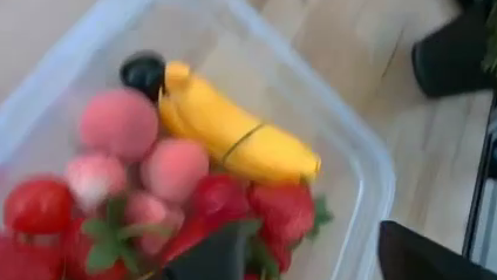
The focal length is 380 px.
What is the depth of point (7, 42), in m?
0.17
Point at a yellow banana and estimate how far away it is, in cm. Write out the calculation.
Location: (263, 154)
Opposite edges: (166, 91), (300, 179)
Span in pixels = sqrt((300 - 166)^2 + (179 - 91)^2) = 160 px
Actual span ≈ 8.1 cm
Distance = focal length * actual span / span in pixels = 380 * 8.1 / 160 = 19.2 cm
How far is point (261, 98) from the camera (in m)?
0.25
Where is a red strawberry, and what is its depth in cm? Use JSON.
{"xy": [9, 270], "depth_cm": 13.2}
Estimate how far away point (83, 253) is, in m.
0.15
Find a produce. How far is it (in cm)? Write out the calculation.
Location: (176, 164)
Opposite edges: (154, 192), (195, 143)
Span in pixels = sqrt((195 - 154)^2 + (192 - 143)^2) = 64 px
Actual span ≈ 3.0 cm
Distance = focal length * actual span / span in pixels = 380 * 3.0 / 64 = 17.8 cm
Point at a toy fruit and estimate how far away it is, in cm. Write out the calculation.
Location: (118, 114)
Opposite edges: (109, 152), (132, 89)
Span in pixels = sqrt((132 - 109)^2 + (152 - 89)^2) = 67 px
Actual span ≈ 2.9 cm
Distance = focal length * actual span / span in pixels = 380 * 2.9 / 67 = 16.4 cm
